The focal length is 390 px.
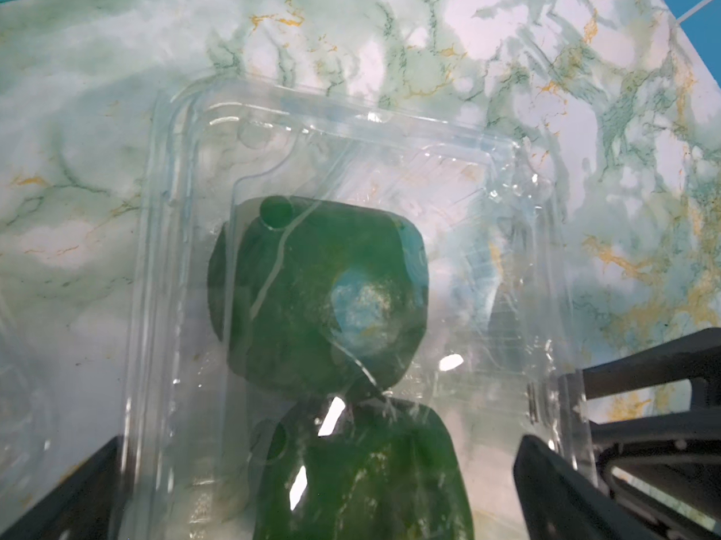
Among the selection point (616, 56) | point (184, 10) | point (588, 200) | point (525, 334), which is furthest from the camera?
point (616, 56)

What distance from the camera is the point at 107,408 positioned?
12.9cm

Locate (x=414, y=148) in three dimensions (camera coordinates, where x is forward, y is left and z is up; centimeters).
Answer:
(20.7, -2.8, 6.2)

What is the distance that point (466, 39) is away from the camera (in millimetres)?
238

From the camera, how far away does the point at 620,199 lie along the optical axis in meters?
0.274

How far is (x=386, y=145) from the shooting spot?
0.199 meters

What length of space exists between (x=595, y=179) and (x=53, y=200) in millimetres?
300

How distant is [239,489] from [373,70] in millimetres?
193

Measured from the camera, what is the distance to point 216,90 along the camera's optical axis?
0.163 m

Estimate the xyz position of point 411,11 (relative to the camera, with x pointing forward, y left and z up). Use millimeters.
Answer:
(222, -29, 143)

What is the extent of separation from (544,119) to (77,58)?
26.0 centimetres

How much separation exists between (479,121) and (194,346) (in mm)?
193

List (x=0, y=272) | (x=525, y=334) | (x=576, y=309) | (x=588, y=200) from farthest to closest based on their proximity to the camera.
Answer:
(x=588, y=200)
(x=576, y=309)
(x=525, y=334)
(x=0, y=272)

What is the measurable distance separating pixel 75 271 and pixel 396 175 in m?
0.147

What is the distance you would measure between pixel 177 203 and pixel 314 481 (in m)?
0.109

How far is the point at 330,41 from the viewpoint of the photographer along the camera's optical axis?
19.4 cm

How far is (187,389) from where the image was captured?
0.142 metres

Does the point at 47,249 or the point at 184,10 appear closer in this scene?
the point at 47,249

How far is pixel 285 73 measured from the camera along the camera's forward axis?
7.08 inches

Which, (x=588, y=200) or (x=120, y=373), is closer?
(x=120, y=373)

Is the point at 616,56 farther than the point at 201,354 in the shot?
Yes

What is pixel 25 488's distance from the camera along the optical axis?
0.117 metres

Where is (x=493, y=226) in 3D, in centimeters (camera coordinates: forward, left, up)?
(22.2, -7.2, 2.3)
